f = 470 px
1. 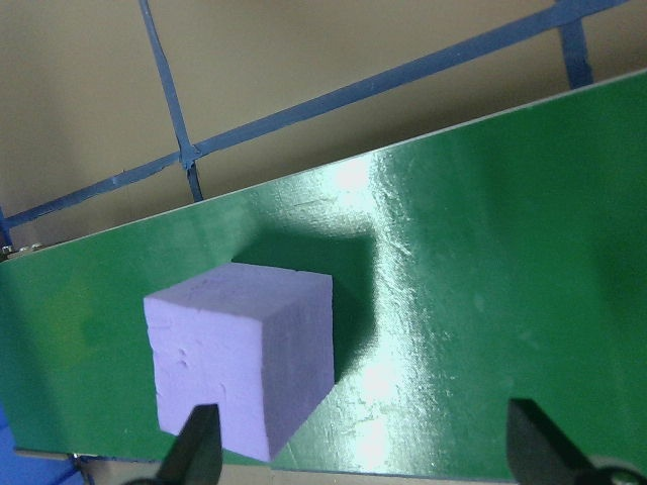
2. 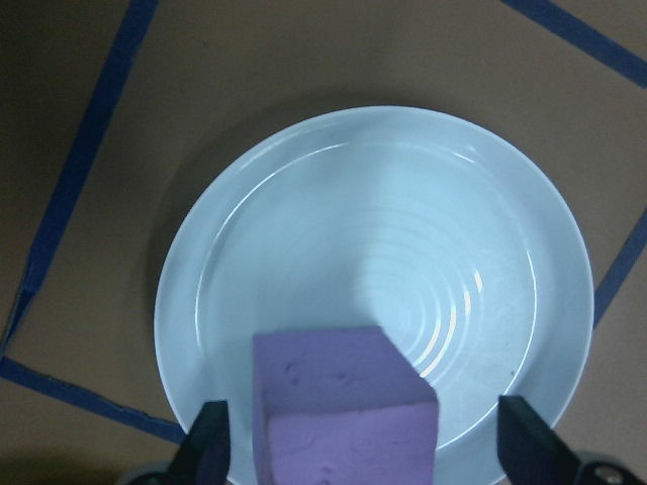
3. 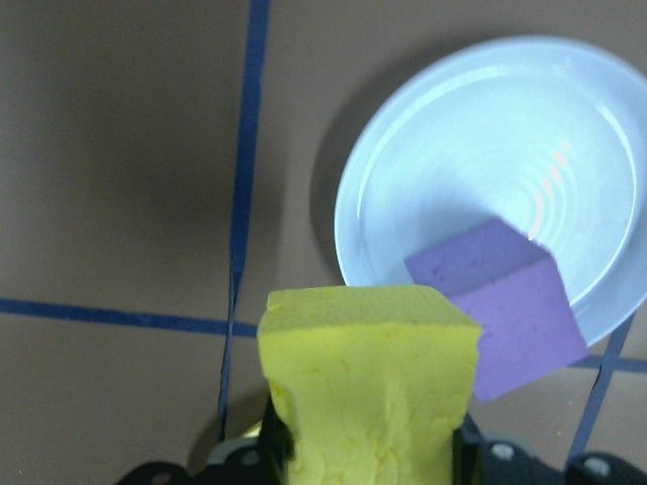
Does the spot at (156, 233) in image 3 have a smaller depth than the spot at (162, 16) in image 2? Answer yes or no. no
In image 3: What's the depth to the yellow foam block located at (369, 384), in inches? 4.9 inches
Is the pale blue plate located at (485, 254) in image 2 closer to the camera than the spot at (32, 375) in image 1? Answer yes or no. yes
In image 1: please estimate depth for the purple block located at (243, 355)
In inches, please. 7.0 inches
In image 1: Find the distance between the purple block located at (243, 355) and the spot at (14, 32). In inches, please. 14.4 inches
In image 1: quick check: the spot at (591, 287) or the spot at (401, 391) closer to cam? the spot at (591, 287)
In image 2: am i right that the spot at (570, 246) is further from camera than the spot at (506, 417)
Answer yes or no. yes
